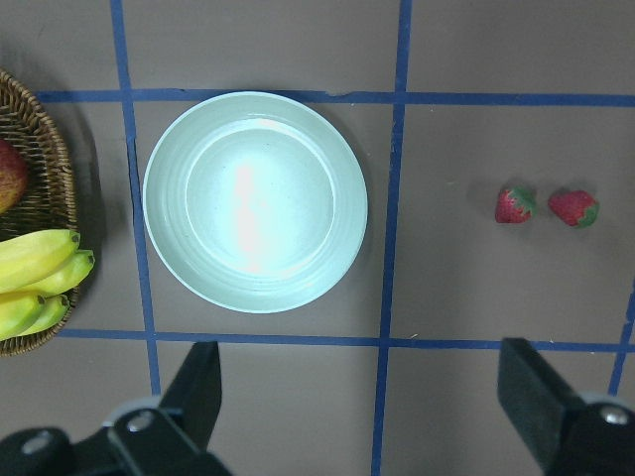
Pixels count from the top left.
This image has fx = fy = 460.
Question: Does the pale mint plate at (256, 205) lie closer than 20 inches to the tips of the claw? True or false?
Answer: true

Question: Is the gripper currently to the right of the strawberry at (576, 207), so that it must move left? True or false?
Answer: false

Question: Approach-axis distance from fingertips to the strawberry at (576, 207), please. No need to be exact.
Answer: 10 inches

